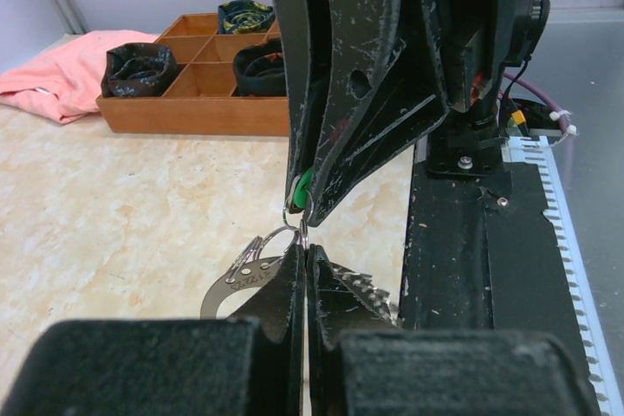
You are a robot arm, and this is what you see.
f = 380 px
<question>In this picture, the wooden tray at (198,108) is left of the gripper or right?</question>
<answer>left</answer>
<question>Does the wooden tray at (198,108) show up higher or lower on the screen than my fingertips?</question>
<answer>higher</answer>
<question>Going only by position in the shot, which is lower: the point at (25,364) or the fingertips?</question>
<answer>the point at (25,364)</answer>
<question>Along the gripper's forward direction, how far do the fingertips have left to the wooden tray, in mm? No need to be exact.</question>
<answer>~282 millimeters</answer>
